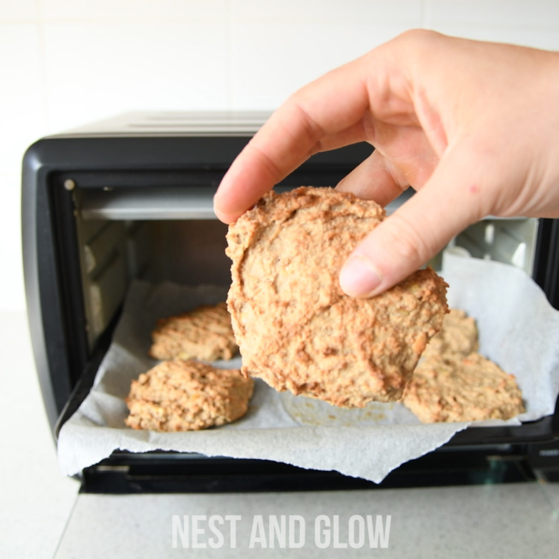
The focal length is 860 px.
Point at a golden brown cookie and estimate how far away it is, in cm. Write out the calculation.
Position in the image: (315, 302)
Endpoints: (250, 210), (399, 398)
Size in pixels = √((399 - 250)² + (398 - 210)²) = 240 px
True size ≈ 9.0 cm
Depth = focal length × true size / size in pixels = 860 × 9.0 / 240 = 32.2 cm
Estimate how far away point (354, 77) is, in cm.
33.7
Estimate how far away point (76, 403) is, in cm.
45.0
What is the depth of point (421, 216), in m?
0.300
